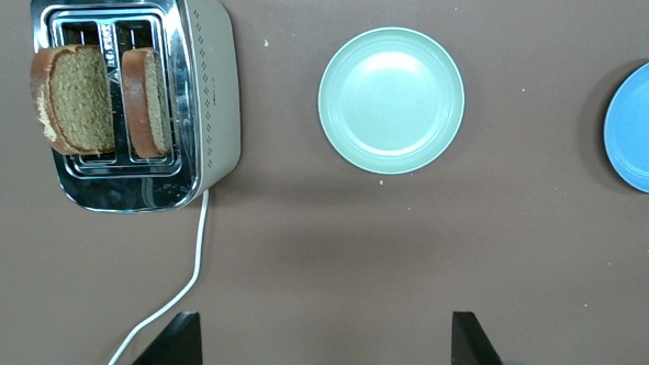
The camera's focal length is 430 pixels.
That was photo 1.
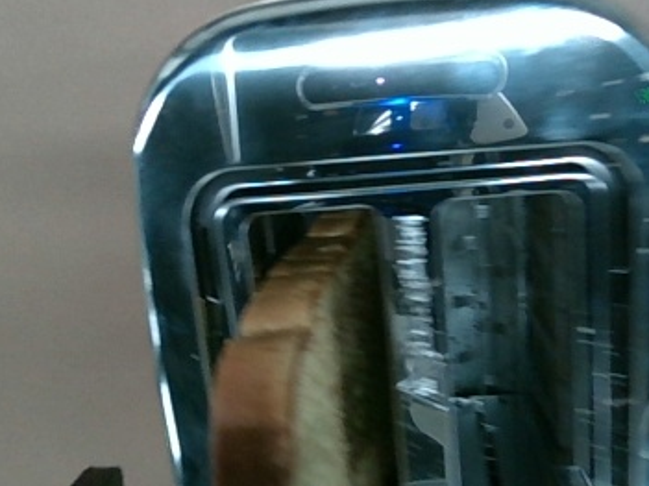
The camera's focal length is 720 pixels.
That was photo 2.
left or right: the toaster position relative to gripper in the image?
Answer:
Right
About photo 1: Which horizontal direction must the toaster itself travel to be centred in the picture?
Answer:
Right
